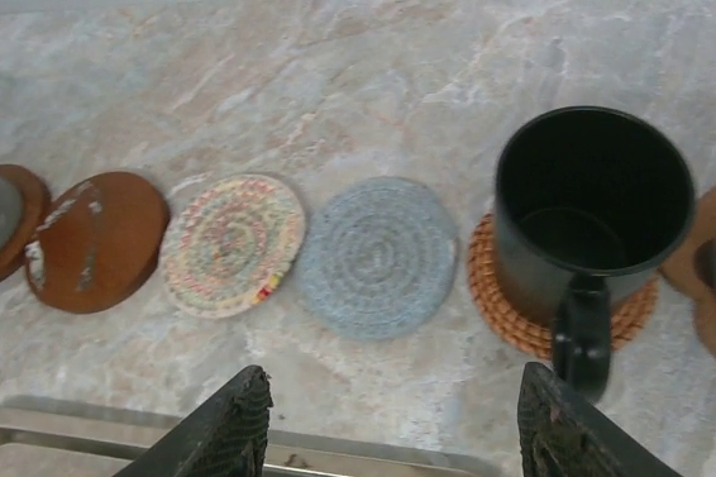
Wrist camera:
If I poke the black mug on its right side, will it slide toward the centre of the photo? yes
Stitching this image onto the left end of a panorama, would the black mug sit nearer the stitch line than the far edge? yes
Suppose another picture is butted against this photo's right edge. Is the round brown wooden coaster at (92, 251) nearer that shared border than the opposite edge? no
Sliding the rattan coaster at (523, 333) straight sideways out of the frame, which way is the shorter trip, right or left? right
